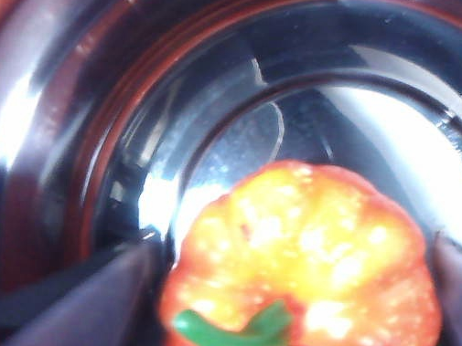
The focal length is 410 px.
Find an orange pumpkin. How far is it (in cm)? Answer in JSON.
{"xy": [302, 256], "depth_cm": 9.5}
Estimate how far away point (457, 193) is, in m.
0.17
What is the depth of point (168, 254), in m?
0.12
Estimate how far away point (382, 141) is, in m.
0.17
